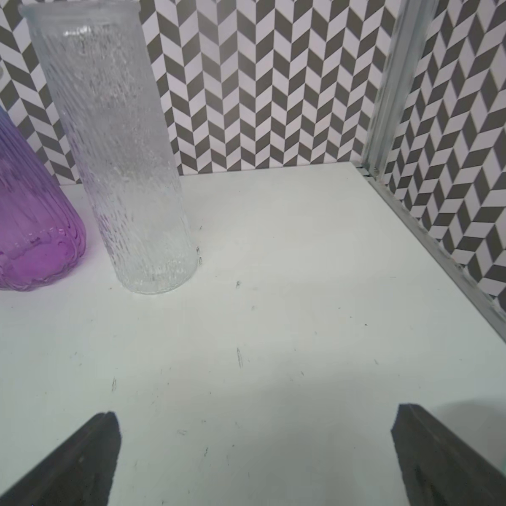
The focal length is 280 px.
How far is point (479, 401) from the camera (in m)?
0.203
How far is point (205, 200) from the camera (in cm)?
39.3
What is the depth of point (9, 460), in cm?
17.7
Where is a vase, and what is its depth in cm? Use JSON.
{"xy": [87, 36], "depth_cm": 16.0}
